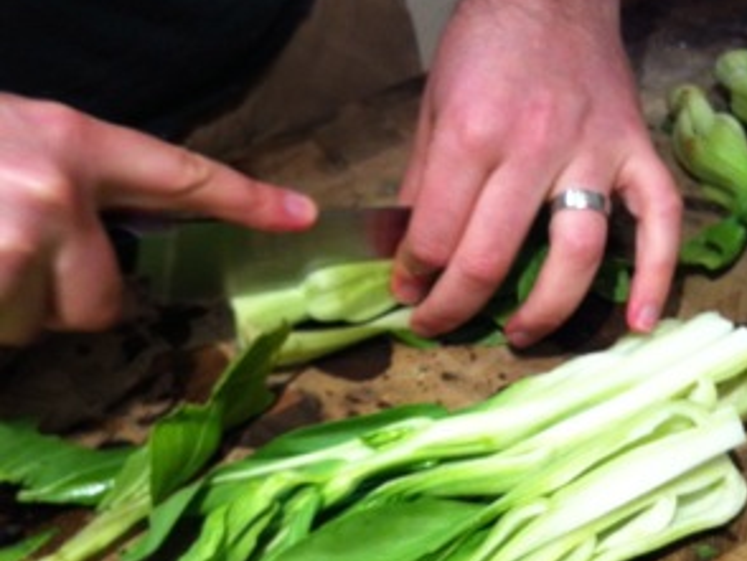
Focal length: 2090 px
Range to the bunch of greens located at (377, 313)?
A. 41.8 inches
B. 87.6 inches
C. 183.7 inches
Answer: A
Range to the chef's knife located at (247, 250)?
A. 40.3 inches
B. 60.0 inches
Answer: A
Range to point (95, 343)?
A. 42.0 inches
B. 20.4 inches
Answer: A
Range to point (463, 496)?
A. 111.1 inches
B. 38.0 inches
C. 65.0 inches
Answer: B
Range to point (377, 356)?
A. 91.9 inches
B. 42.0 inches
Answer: B
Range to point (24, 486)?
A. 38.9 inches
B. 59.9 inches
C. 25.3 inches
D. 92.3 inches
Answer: A
